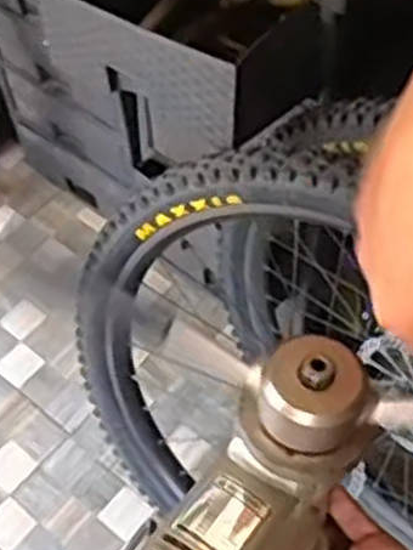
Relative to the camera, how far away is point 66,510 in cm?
151.2

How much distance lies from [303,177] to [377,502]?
557 mm

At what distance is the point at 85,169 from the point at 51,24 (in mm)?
626

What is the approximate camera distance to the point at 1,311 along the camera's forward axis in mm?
1720

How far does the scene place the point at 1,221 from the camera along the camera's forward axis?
185.6 cm

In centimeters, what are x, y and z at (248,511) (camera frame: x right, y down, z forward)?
(2.0, 11.4, 46.2)

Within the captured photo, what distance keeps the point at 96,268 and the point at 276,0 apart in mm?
418

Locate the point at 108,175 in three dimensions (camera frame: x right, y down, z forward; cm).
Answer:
(-17.9, -18.3, 171.0)

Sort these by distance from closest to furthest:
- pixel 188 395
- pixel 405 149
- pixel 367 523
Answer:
1. pixel 405 149
2. pixel 367 523
3. pixel 188 395

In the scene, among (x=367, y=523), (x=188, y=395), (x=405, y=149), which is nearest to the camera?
(x=405, y=149)

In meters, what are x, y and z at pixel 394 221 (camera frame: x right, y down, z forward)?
(0.071, -0.020, 0.352)

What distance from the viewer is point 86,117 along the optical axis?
162.0 centimetres

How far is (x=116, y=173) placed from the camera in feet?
5.512

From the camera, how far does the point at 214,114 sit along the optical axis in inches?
41.34

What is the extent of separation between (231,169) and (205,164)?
3.7cm

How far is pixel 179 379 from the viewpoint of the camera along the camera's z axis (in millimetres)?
1590

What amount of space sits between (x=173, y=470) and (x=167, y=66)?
0.598m

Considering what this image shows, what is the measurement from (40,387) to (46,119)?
0.492 meters

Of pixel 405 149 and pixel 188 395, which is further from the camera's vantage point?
pixel 188 395

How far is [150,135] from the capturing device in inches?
59.26

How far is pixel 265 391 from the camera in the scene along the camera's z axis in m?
0.437
